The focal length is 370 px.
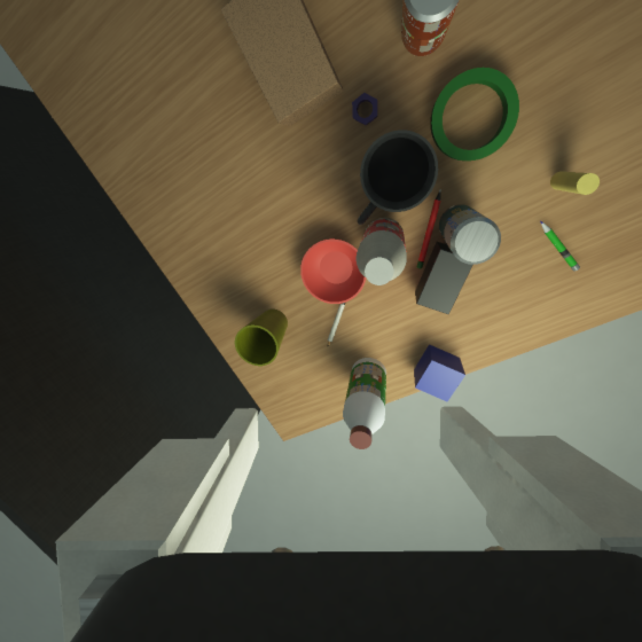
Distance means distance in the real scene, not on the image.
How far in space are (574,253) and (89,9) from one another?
751 mm

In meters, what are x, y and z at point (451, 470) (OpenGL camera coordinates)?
(0.523, -0.602, -1.498)

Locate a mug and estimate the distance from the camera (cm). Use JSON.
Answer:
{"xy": [398, 172], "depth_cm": 51.8}

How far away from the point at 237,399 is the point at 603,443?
4.276 feet

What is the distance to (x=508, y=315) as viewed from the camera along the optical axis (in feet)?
1.878

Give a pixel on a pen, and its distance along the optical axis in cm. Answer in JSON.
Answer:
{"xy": [429, 231], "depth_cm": 53.6}

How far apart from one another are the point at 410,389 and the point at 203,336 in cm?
52.0

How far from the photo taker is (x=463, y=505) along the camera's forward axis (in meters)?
1.556

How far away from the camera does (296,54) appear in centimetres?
44.0

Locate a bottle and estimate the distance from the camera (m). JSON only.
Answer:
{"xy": [382, 249], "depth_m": 0.409}

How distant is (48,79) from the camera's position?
1.833 feet

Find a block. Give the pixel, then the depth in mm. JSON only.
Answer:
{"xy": [441, 280], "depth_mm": 515}

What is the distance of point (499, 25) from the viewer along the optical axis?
0.441 m

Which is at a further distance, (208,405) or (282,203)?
(208,405)

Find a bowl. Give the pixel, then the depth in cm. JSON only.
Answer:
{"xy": [331, 272], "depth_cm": 59.2}

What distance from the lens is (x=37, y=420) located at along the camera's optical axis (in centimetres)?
52.1

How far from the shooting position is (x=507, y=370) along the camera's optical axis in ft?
4.229

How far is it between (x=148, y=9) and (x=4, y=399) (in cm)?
55.6

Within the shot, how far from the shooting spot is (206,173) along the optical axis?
1.873 ft

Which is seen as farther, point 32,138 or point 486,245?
point 32,138

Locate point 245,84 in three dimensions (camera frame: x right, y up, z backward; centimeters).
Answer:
(-10.3, 32.6, -51.3)

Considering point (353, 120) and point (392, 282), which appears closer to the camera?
point (353, 120)

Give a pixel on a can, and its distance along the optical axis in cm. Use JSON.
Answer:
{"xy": [469, 234], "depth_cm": 41.1}
